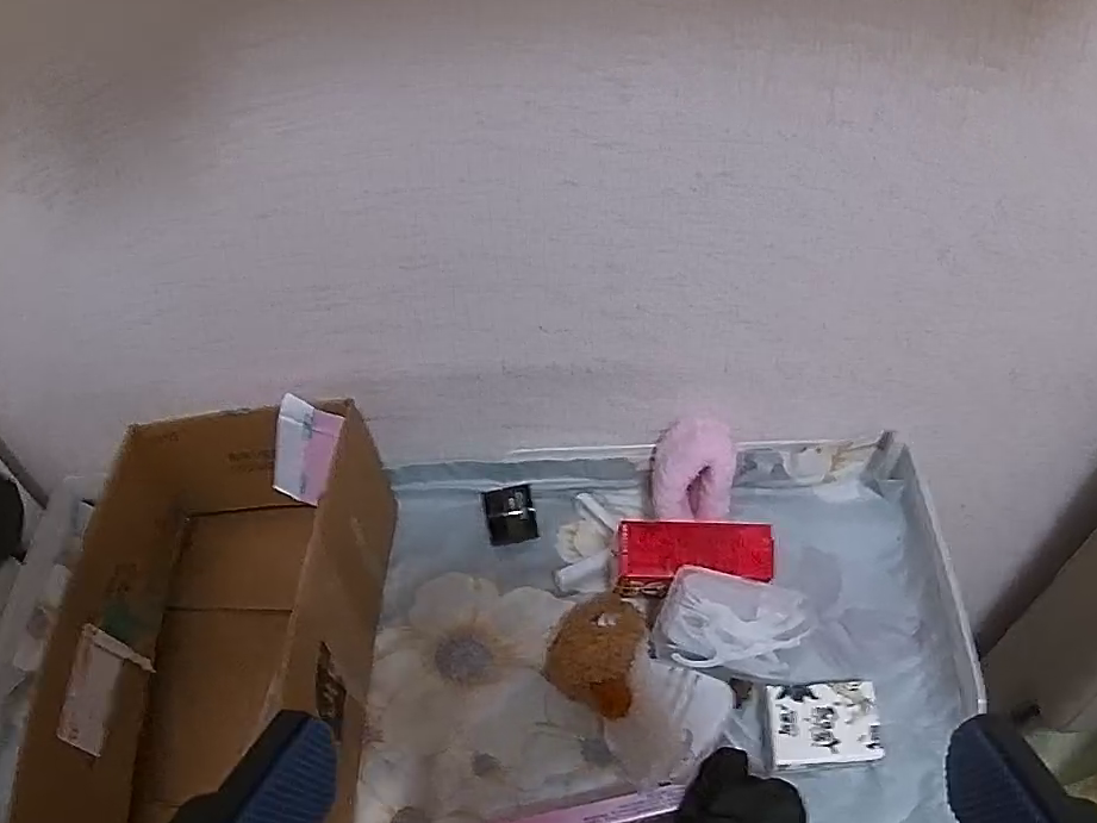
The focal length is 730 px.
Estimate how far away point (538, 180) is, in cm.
29.8
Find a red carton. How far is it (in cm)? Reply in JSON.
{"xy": [653, 550], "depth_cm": 40.5}
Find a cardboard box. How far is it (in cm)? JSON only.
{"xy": [230, 599], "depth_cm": 42.1}
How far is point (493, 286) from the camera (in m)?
0.347
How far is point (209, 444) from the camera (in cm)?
39.9
